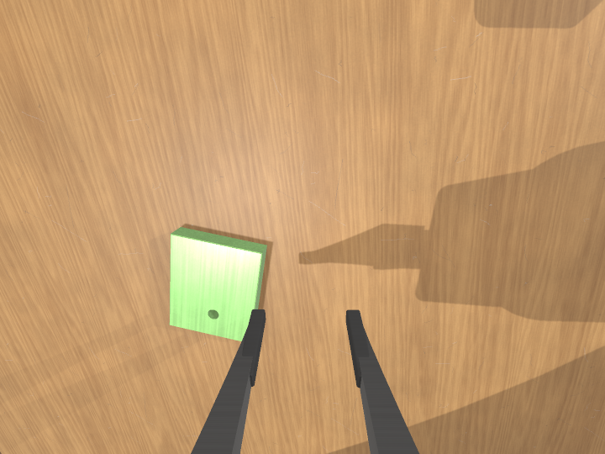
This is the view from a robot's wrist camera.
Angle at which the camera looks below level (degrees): 69
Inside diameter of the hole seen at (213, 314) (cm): 0.7
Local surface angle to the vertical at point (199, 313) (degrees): 90
